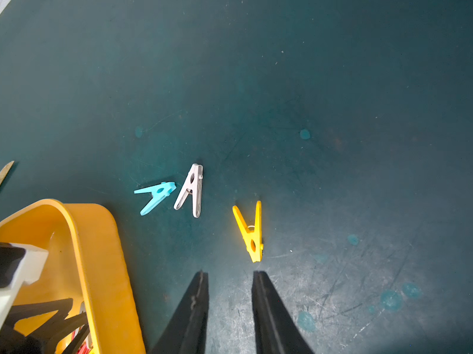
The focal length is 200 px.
If I wanted my jaws lined up with the loose grey clothespin located at (191, 191), how far would I slide sideways in centimeters?
Answer: Left: 4.1cm
Determine whether the loose yellow clothespin located at (251, 234) is within 20cm of the end-effector fingertips. (Y/N)
Answer: Y
The light blue clothespin located at (155, 196) is on the left or the right of the end effector?
Answer: Left
what is distance of the loose grey clothespin located at (191, 191) to the camera
I need it in centimeters.
Answer: 24.0cm
How much does the wrist need to advance for the fingertips to be even with the light blue clothespin located at (155, 196) in centimeters?
Answer: 15.2cm
